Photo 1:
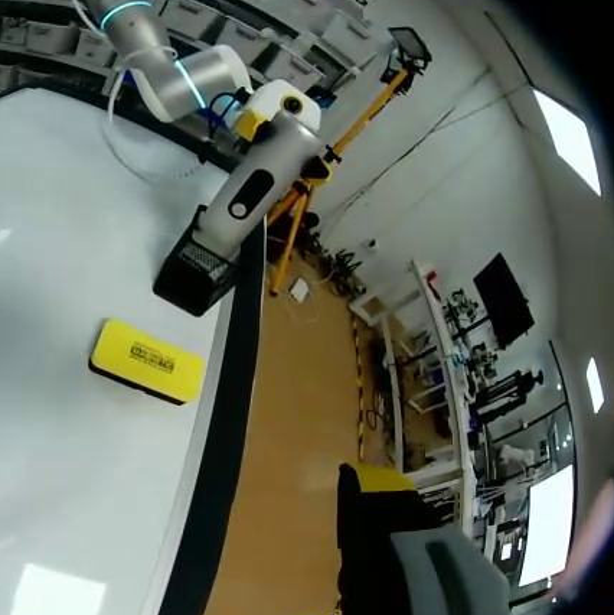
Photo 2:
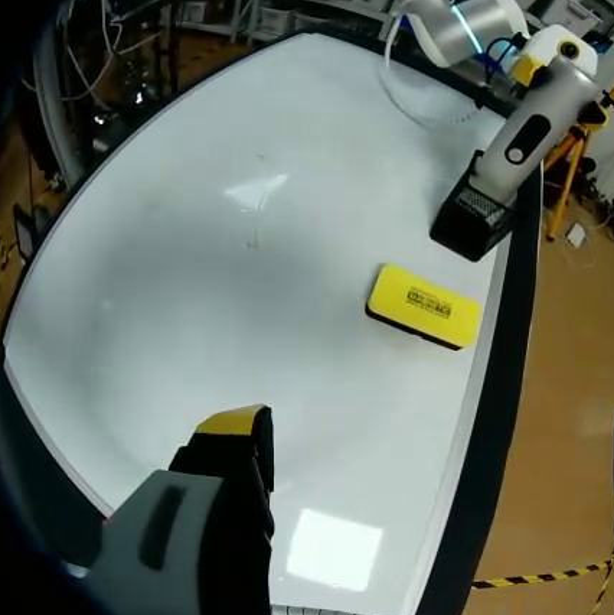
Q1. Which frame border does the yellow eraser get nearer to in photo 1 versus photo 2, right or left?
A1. left

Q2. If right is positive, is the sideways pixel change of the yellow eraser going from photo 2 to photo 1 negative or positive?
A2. negative

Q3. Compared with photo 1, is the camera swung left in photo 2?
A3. yes

